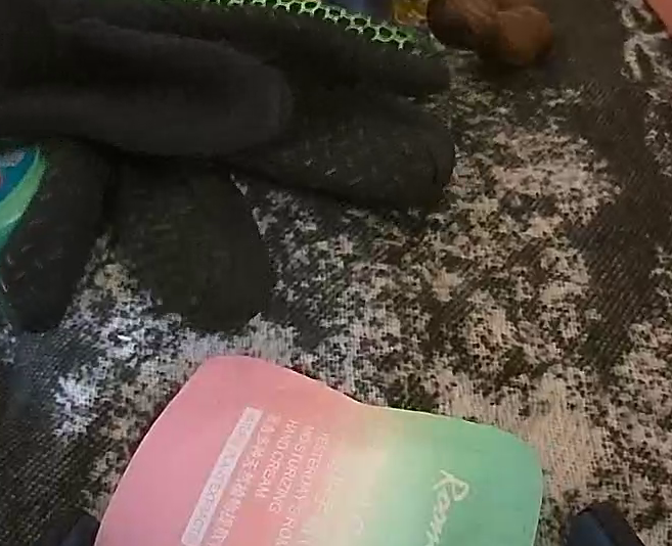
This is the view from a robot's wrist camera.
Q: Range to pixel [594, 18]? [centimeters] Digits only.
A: 21.6
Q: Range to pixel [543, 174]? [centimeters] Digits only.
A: 16.4
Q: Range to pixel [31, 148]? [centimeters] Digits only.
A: 15.1
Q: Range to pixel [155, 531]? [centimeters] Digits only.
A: 9.7
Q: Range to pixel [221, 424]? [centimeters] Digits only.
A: 11.1
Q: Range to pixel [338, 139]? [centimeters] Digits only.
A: 15.1
